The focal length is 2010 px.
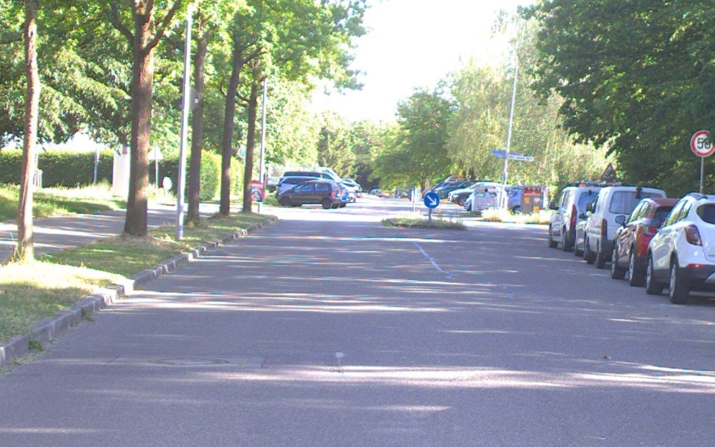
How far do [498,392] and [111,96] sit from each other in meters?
46.4

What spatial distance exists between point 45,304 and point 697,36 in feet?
98.6

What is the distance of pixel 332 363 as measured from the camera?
17392mm

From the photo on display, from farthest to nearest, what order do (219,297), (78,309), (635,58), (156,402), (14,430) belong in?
(635,58) > (219,297) > (78,309) > (156,402) > (14,430)

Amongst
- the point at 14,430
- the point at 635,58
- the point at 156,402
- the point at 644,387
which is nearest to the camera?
the point at 14,430

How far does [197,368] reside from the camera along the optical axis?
1648 centimetres

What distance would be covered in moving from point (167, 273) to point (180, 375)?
48.5 ft

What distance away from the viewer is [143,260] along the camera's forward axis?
32376 millimetres

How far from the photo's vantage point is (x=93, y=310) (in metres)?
21.8

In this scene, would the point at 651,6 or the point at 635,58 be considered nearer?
the point at 651,6

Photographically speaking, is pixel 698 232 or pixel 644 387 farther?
pixel 698 232

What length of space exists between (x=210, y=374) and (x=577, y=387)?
115 inches

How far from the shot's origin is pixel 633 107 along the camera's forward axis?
54.5 meters

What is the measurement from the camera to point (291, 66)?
2942 inches

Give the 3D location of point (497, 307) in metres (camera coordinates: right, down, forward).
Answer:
(1.77, 1.06, 25.51)

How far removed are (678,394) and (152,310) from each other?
9.30 meters

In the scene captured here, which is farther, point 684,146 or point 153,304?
point 684,146

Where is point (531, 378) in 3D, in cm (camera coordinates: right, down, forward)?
(141, 124, 1617)

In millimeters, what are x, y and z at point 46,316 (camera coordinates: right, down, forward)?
(-3018, 891, 19655)

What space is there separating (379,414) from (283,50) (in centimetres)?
5246

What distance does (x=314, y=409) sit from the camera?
45.1 feet

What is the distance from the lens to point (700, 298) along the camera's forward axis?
96.5 ft

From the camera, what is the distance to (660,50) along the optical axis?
161 ft
